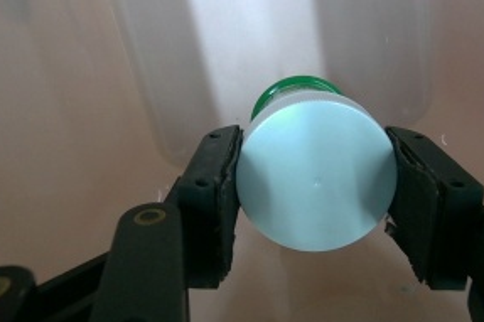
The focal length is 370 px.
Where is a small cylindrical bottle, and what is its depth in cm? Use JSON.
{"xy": [314, 182], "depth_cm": 8.9}
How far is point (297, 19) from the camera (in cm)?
17.0
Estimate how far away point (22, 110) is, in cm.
17.8
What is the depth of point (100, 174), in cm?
19.1
